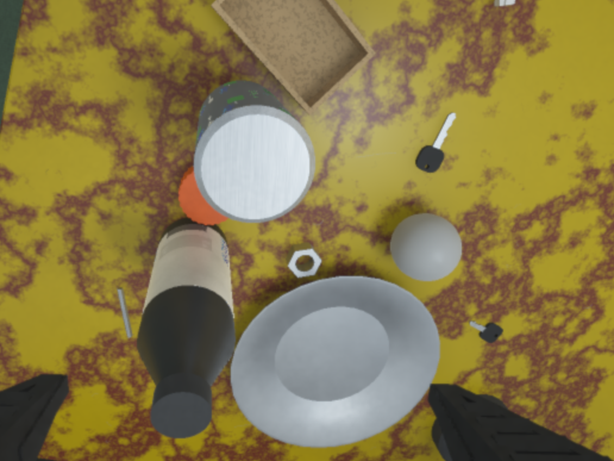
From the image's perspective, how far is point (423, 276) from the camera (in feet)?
1.234

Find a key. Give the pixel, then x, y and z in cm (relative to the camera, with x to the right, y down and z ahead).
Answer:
[433,150], at (10.4, -6.7, 38.2)

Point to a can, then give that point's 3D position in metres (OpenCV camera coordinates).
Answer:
[251,154], at (-0.029, -0.040, 0.230)

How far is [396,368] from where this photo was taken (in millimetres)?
471

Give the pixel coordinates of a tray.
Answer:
(293, 25)

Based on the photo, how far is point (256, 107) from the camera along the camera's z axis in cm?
22.3

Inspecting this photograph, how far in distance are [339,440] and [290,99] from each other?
1.146 ft

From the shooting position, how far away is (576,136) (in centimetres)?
40.7

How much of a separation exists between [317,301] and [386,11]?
24.9cm

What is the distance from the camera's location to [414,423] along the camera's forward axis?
0.522m

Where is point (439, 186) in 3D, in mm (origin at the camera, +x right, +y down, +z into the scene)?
(114, -39, 401)

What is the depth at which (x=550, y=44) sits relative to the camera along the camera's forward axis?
1.204ft

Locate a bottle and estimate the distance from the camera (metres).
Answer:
(187, 325), 0.247 metres

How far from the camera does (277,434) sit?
1.513ft

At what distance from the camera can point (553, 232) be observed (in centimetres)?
44.7

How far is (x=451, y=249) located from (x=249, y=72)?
20.9 cm

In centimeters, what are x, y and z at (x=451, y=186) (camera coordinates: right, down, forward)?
(12.5, -4.0, 40.4)

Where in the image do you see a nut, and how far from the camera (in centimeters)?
(305, 267), 40.1 centimeters

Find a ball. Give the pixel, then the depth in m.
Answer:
(426, 247), 0.363 m
